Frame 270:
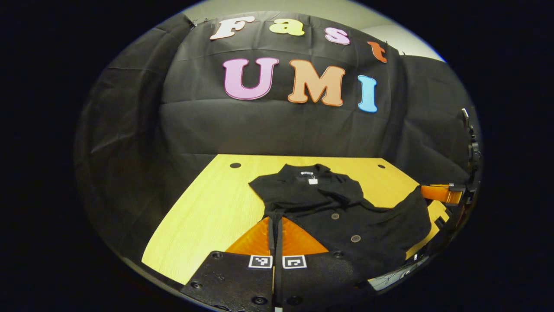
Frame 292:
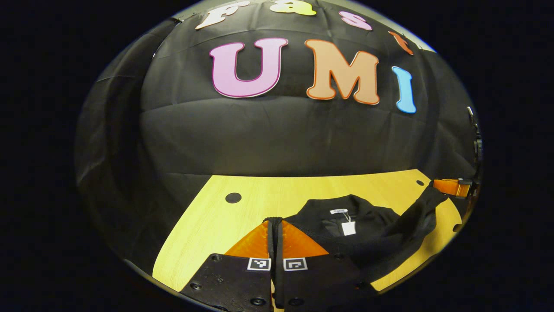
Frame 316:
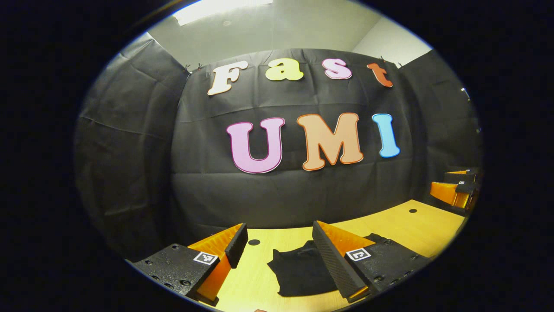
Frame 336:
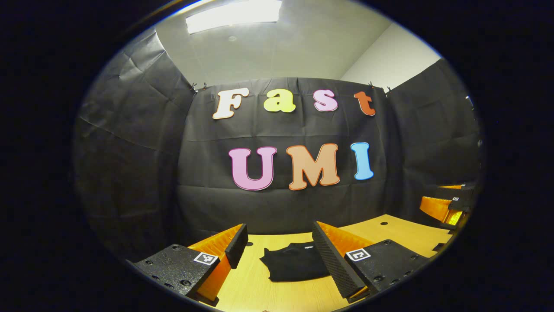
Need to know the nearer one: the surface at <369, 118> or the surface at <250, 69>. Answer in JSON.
{"value": "surface at <369, 118>"}
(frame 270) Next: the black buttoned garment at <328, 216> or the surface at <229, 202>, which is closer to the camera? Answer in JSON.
{"value": "black buttoned garment at <328, 216>"}
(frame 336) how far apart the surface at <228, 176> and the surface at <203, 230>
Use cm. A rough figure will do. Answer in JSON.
{"value_cm": 47}
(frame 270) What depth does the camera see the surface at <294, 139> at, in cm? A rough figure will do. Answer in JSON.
{"value_cm": 74}
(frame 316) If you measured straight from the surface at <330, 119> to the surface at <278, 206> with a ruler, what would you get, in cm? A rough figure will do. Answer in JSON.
{"value_cm": 54}
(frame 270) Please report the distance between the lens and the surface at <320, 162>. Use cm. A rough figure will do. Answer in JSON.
{"value_cm": 69}
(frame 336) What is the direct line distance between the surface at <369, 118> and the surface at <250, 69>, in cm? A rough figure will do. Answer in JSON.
{"value_cm": 212}
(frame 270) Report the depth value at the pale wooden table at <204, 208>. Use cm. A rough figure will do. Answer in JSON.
{"value_cm": 32}
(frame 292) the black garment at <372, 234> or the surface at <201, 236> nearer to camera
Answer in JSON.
{"value": "black garment at <372, 234>"}
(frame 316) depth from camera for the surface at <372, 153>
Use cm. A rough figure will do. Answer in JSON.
{"value_cm": 58}
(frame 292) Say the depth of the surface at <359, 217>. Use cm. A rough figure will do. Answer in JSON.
{"value_cm": 28}
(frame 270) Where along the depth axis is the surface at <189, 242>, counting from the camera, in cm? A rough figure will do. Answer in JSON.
{"value_cm": 20}
